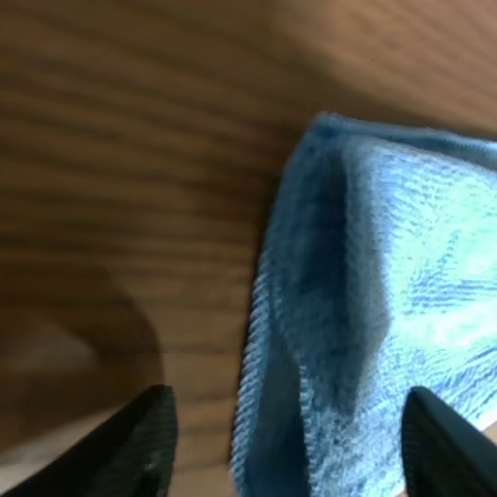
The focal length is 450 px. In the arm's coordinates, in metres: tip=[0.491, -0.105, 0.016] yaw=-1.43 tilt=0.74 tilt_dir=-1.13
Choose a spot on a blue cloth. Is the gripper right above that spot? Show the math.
Blue cloth: pixel (452, 239)
Going straight down, the gripper lands at: (214, 361)
Error right in the picture ≈ 0.069 m
Error up in the picture ≈ 0.027 m
Picture right, in the arm's axes = (cos(yaw), sin(yaw)) = (cos(-1.43), sin(-1.43)) = (0.140, -0.990)
Picture up, in the arm's axes = (-sin(yaw), cos(yaw)) = (0.990, 0.140)
Move = error right · picture right + error up · picture up = 0.069 · (0.140, -0.990) + 0.027 · (0.990, 0.140) = (0.036, -0.065) m
Goal = tip + move = (0.491, -0.105) + (0.036, -0.065) = (0.527, -0.170) m
Distance to move = √(0.036² + (-0.065)²) = 0.074 m
Lined up (within 0.02 m)? 0.074 ≥ 0.02, so no
